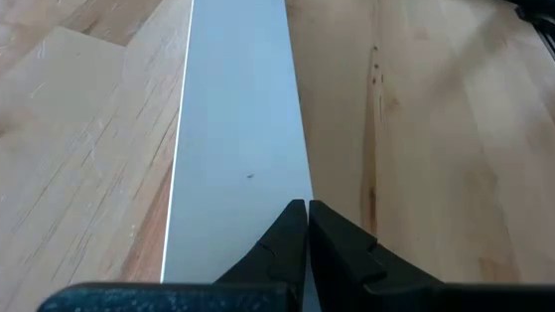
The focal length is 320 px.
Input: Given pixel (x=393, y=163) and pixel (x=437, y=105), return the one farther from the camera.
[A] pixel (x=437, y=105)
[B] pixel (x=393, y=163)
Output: A
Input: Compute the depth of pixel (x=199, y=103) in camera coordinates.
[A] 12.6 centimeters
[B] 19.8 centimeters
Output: A
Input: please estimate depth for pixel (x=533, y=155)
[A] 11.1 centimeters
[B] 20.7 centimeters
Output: B
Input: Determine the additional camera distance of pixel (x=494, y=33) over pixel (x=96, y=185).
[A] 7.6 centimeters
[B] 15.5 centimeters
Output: B
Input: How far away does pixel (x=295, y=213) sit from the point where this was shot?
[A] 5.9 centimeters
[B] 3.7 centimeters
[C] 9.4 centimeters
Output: C
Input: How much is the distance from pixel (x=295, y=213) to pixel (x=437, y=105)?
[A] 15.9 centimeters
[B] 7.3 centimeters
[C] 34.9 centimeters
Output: A
